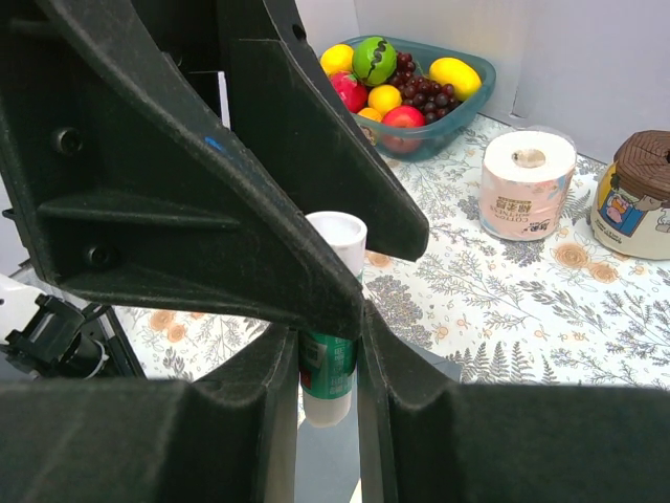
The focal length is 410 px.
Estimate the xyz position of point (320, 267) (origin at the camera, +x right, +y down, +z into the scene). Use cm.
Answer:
(-0.3, 0.2, 8.9)

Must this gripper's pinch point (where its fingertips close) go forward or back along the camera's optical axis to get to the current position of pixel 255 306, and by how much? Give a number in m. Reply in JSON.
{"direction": "back", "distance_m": 0.050}

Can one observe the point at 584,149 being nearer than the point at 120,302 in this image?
No

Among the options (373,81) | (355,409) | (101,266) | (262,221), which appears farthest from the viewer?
(373,81)

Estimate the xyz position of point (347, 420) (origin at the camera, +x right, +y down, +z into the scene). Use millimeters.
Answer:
(13, 184, 460)

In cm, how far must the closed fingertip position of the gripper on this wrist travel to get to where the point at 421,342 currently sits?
37.8

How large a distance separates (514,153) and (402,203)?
46.4cm

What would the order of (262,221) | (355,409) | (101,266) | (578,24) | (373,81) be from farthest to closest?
(373,81), (578,24), (355,409), (101,266), (262,221)

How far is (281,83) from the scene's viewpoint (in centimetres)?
12.7

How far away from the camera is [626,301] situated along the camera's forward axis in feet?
1.578

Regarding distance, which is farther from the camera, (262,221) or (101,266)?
(101,266)

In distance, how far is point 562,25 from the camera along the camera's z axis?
0.578 m

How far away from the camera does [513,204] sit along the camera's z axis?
51.4cm

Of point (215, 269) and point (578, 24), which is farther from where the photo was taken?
point (578, 24)

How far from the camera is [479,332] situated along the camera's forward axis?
0.493 m

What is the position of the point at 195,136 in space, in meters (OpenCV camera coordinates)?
(-0.028, -0.024, 0.083)

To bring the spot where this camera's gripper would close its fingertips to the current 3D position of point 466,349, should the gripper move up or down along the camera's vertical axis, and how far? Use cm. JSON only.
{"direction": "down", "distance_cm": 9.1}

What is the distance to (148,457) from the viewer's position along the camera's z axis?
34 mm

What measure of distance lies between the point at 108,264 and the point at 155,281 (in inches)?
0.62

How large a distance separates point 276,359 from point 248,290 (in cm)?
1.8

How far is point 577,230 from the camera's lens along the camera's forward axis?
1.825ft

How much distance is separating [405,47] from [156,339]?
698 mm

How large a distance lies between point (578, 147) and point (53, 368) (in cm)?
82.6

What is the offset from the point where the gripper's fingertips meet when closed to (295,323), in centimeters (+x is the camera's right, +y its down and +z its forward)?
(-0.8, -0.3, -5.2)

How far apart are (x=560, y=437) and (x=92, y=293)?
0.107 metres

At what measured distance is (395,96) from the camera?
739 mm

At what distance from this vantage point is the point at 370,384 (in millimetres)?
96
